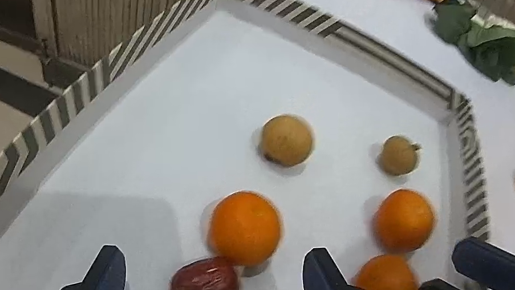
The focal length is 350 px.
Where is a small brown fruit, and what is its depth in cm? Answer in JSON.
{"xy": [285, 144], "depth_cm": 17.6}
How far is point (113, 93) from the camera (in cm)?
18.6
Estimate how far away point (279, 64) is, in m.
0.245
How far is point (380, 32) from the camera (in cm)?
32.3
